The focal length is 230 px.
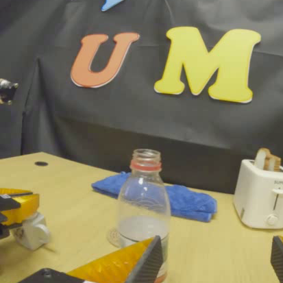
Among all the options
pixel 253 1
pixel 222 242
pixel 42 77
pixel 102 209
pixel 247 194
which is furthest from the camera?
pixel 42 77

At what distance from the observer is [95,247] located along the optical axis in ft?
1.175

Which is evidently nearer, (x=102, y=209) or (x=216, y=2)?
(x=102, y=209)

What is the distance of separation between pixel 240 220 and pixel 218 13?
83.7cm

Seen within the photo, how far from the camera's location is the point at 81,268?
101 mm

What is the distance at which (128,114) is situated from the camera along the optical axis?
0.874 m

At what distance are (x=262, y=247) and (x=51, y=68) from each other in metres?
1.303

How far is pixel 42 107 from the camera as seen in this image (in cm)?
119.2

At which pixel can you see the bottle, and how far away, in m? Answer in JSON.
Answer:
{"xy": [142, 207], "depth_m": 0.214}

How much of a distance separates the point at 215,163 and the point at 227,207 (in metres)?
0.189

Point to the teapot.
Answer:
[32, 230]

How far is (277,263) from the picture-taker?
0.330 ft

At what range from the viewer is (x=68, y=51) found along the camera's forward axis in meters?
1.101

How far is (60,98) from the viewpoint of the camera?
1084mm

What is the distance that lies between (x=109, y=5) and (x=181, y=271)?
1.337 metres

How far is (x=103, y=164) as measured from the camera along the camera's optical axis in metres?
0.966

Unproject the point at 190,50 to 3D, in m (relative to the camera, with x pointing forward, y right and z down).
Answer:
(0.748, 0.157, -0.381)

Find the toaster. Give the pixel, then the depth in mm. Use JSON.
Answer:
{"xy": [266, 199], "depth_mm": 428}

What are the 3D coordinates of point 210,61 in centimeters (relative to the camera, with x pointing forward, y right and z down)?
(70.6, 22.2, -31.9)

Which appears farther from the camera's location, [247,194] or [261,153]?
[261,153]
